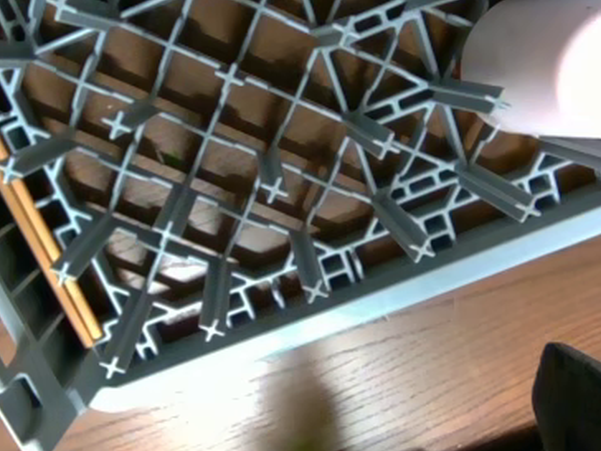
[INFO] the white cup @ (588, 55) distance along gripper axis: 14.7 centimeters
[INFO] gripper-frame in-plane fingertip move to the white cup @ (588, 55): right 13.0 centimeters; up 3.4 centimeters
